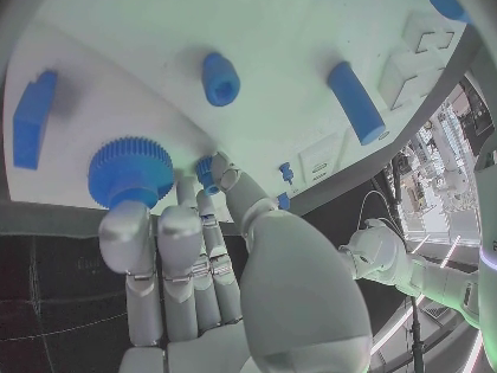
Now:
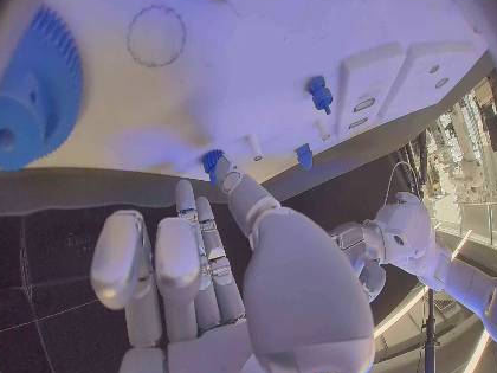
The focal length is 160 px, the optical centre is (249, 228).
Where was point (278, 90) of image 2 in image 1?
[262, 173]
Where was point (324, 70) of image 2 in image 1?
[288, 159]
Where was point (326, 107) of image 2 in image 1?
[289, 179]
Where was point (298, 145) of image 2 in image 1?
[279, 193]
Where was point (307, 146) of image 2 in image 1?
[284, 194]
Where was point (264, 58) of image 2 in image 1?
[254, 163]
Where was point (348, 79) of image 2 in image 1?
[303, 161]
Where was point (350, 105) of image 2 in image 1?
[309, 170]
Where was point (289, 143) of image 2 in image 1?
[271, 195]
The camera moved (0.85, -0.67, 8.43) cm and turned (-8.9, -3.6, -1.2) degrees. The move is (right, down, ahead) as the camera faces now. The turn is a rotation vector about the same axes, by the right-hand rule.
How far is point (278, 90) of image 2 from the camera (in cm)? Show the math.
In image 1: (262, 173)
Lens distortion: too large to triangulate
Depth by eye ~ 9.2 cm
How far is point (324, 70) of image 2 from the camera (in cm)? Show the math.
In image 1: (288, 159)
Lens distortion: too large to triangulate
Depth by eye ~ 8.1 cm
